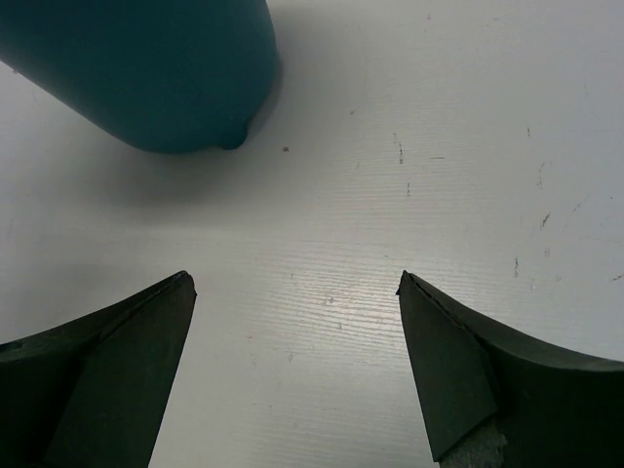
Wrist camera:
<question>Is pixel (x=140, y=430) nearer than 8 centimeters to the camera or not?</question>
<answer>No.</answer>
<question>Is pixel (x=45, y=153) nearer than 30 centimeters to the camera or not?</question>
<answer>No.</answer>
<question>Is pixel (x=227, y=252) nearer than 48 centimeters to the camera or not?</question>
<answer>Yes.</answer>
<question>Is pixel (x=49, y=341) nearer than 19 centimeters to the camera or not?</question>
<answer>Yes.</answer>
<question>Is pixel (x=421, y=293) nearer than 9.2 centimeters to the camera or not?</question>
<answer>No.</answer>
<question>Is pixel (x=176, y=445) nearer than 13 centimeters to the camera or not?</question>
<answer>No.</answer>
